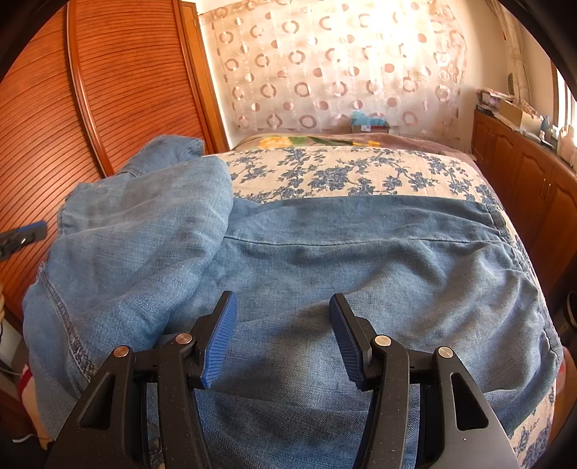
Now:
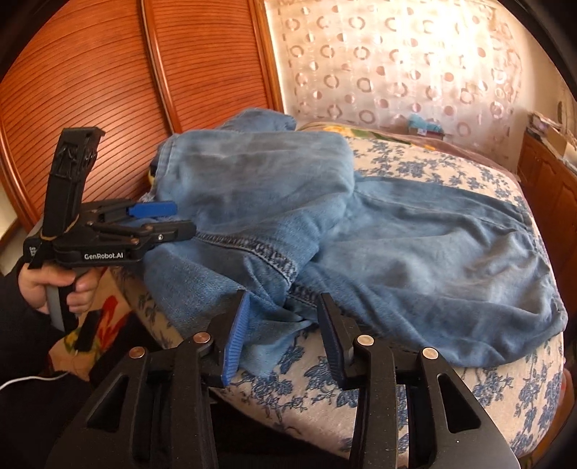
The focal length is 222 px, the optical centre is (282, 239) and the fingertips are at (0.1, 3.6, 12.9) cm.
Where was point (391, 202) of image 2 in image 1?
[284, 242]
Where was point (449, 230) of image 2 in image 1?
[376, 271]
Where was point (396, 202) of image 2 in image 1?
[291, 241]
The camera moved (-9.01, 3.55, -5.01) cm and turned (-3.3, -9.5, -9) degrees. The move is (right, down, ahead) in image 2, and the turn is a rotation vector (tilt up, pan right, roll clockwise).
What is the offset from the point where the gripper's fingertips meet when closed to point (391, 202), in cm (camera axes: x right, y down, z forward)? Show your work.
In image 1: (284, 242)
Lens distortion: too large to triangulate
Estimated depth ≈ 22.7 cm
Right of the camera ≈ 12.2 cm
Down from the camera ≈ -4.2 cm
From the fingertips = (right, down, depth) − fingertips = (12.2, -4.2, 22.7) − (0.1, 3.6, 12.9) = (12.1, -7.8, 9.8) cm
Is that point where the fingertips would close? no
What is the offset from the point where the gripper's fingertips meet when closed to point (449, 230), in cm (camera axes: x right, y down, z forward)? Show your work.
In image 1: (376, 271)
Lens distortion: too large to triangulate
Estimated depth ≈ 18.3 cm
Right of the camera ≈ 17.4 cm
Down from the camera ≈ -0.9 cm
From the fingertips = (right, down, depth) − fingertips = (17.4, -0.9, 18.3) − (0.1, 3.6, 12.9) = (17.3, -4.5, 5.4) cm
Is that point where the fingertips would close? no
